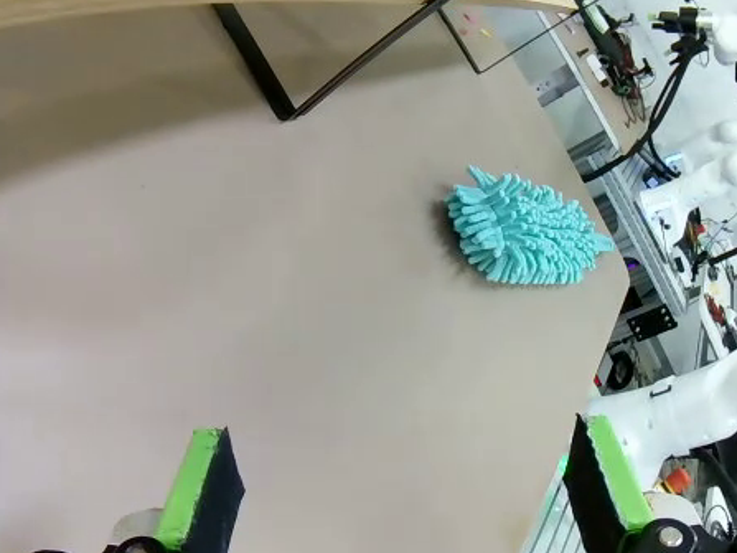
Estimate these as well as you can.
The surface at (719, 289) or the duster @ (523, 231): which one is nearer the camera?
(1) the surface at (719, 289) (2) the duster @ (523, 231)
2
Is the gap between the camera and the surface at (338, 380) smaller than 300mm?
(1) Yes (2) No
2
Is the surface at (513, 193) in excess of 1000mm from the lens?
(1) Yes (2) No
2
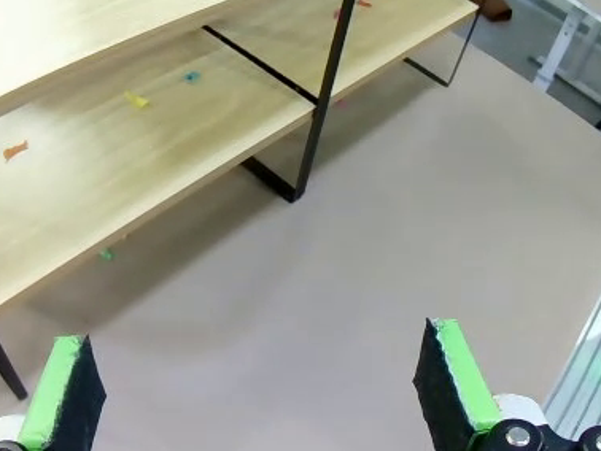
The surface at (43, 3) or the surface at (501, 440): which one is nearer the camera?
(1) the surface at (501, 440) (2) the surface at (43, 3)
1
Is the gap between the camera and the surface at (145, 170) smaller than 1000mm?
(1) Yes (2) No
1
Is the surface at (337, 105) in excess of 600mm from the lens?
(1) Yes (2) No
1
